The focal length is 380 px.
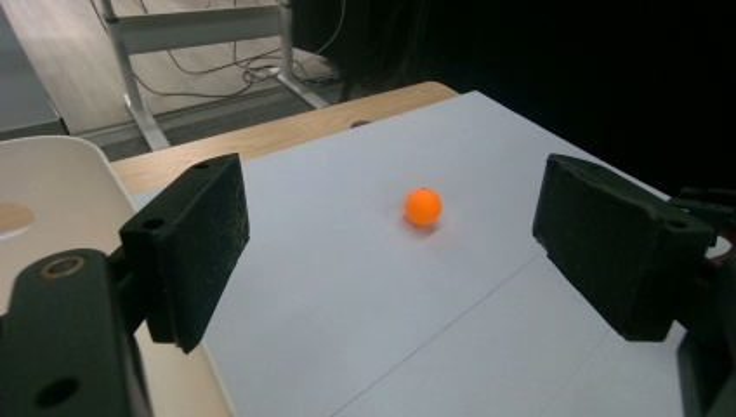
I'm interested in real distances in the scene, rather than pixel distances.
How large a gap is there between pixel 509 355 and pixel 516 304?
2.17 inches

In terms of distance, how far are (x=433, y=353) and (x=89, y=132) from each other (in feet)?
5.957

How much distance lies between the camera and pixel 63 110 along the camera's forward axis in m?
1.674

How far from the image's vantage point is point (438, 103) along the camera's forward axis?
2.120ft

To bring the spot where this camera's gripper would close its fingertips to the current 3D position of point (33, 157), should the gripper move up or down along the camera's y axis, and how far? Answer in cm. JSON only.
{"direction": "up", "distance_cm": 2.6}

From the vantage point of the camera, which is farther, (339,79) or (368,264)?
(339,79)

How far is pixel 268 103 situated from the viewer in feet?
6.443

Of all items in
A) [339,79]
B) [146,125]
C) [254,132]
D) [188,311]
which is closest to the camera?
[188,311]

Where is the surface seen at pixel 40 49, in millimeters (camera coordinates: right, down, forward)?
(-1812, -882, 2074)

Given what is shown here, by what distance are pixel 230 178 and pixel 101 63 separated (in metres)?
2.536

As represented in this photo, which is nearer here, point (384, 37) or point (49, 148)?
point (49, 148)

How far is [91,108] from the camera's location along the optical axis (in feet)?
5.613

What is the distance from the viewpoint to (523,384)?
0.298 metres

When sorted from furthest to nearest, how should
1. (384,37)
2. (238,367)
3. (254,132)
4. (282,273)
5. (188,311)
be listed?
(384,37), (254,132), (282,273), (238,367), (188,311)

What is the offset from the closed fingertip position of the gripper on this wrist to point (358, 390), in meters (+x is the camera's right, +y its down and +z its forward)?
(-0.012, 0.138, 0.169)

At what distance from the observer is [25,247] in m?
0.243

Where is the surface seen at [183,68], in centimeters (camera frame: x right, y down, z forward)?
(-104.8, -79.4, 212.4)

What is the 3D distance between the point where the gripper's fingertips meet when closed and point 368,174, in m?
0.367

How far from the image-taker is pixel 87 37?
2257mm

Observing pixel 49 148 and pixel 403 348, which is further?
pixel 403 348

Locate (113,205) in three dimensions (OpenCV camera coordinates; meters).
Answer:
(-0.152, -0.002, 0.223)

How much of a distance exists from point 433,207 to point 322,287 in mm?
142

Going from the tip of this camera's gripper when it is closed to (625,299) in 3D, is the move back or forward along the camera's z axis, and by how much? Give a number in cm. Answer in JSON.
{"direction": "back", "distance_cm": 3.2}

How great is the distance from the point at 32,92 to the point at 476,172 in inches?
68.02

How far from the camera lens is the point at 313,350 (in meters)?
0.295

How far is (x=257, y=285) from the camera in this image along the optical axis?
332 mm

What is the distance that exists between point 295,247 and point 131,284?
30.4 centimetres
